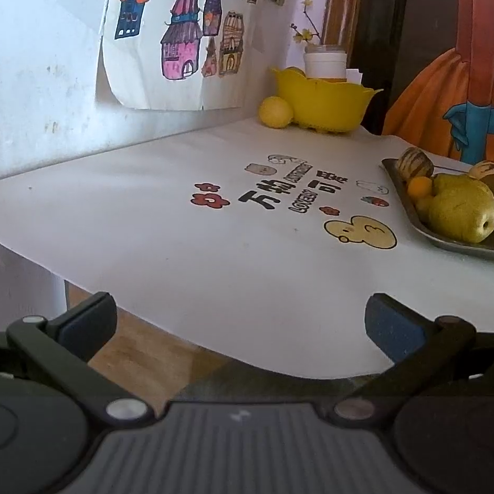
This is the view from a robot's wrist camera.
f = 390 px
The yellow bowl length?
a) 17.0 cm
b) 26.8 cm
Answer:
a)
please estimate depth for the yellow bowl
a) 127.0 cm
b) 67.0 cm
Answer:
b)
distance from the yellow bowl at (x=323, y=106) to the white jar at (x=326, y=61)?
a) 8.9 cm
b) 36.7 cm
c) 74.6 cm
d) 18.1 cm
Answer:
a)
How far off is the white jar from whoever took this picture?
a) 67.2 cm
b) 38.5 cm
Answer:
a)
